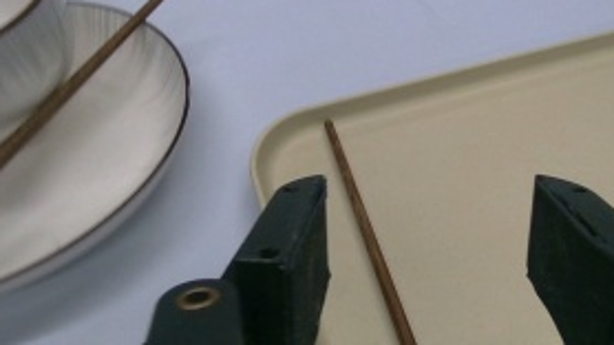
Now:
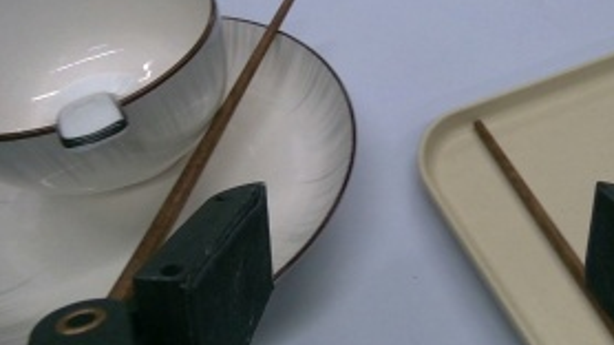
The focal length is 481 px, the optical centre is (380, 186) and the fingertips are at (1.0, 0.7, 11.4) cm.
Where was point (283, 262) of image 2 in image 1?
[58, 247]
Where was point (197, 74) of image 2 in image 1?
[10, 53]
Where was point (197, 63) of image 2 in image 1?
[8, 42]
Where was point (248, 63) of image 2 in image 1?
[100, 50]
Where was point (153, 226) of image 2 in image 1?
out of view
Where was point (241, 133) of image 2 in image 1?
[90, 118]
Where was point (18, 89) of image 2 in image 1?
out of view
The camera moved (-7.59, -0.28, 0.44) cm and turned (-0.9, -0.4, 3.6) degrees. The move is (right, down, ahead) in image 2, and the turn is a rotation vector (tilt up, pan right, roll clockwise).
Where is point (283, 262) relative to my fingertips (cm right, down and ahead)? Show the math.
In image 1: (58, 247)
Lens distortion: small
With the camera's turn undone = (58, 247) rotated by (0.9, 0.4, -3.6) degrees = (68, 259)
Parallax in x = 68 - 283 = -215 px
Pixels from centre = 68 - 380 = -312 px
Depth = (focal length * move right - pixels from centre * move ahead) / parallax = (481 * (-7.59) - (-312) * 0.44) / (-215) = (-3650.79 - (-137.28)) / (-215) = -3513.51 / (-215) = 16.3 cm
Right of the camera = (x - centre x) * depth / focal length = (283 - 380) * 16.3 / 481 = -3.3 cm
Down from the camera = (y - centre y) * depth / focal length = (262 - 186) * 16.3 / 481 = 2.6 cm
Offset = (right, down, depth) - fingertips = (-3.3, 2.6, 16.3) - (1.0, 0.7, 11.4) = (-4.3, 1.9, 4.9) cm
Would closing now pinch that exact spot? no
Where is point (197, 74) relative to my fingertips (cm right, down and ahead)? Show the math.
In image 1: (10, 53)
Lens distortion: small
With the camera's turn undone = (10, 53) rotated by (0.9, 0.4, -3.6) degrees = (6, 69)
Parallax in x = 6 - 197 = -191 px
Pixels from centre = 6 - 380 = -374 px
Depth = (focal length * move right - pixels from centre * move ahead) / parallax = (481 * (-7.59) - (-374) * 0.44) / (-191) = (-3650.79 - (-164.56)) / (-191) = -3486.23 / (-191) = 18.3 cm
Right of the camera = (x - centre x) * depth / focal length = (197 - 380) * 18.3 / 481 = -7.0 cm
Down from the camera = (y - centre y) * depth / focal length = (74 - 186) * 18.3 / 481 = -4.3 cm
Offset = (right, down, depth) - fingertips = (-7.0, -4.3, 18.3) - (1.0, 0.7, 11.4) = (-8.0, -5.0, 6.9) cm
Would closing now pinch that exact spot? no
